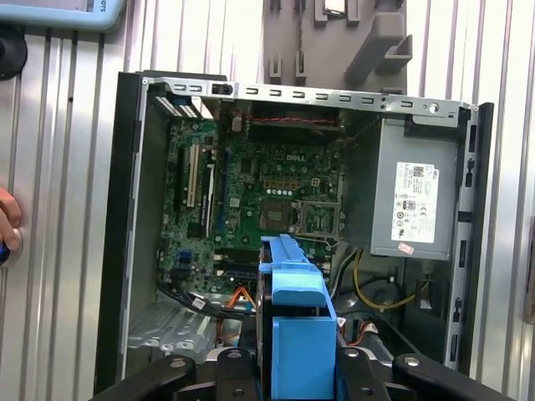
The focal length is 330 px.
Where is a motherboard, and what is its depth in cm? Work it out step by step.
Location: (238, 190)
Endpoints: (165, 199), (340, 215)
Span in the image = √((340 − 165)² + (215 − 199)²) = 176 px
True span ≈ 24.5 cm
Depth = focal length × true span / span in the image = 330 × 24.5 / 176 = 45.9 cm
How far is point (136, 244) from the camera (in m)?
0.36
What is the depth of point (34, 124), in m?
0.49
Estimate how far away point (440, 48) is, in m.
0.49
